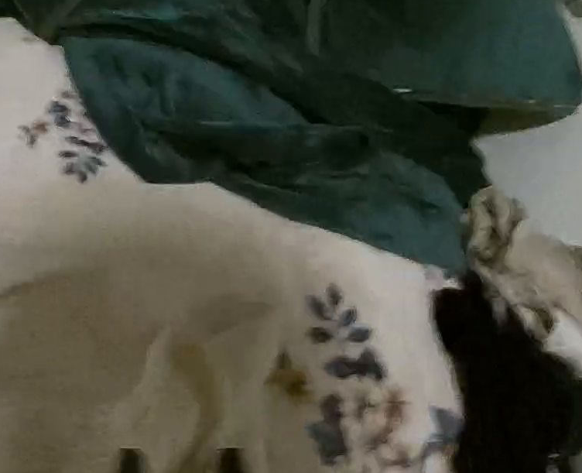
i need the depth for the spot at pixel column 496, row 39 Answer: around 18.0 inches
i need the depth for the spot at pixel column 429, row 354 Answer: around 17.6 inches
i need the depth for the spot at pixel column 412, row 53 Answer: around 17.7 inches
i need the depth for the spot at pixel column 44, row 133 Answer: around 13.5 inches
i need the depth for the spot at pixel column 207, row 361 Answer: around 12.2 inches
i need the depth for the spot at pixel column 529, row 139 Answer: around 24.2 inches
